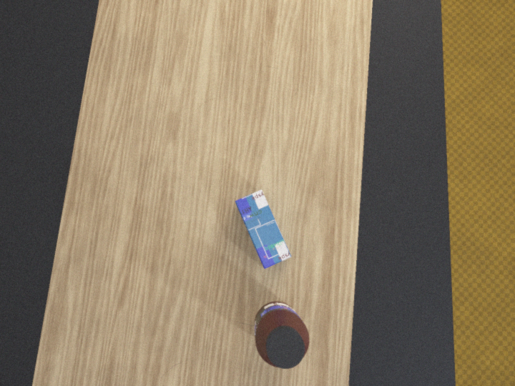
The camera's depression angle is 81 degrees.
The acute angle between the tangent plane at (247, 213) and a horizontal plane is 0 degrees.
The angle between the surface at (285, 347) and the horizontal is 0 degrees.
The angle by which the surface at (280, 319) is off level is 65 degrees.
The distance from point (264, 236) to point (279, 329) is 0.111 m.
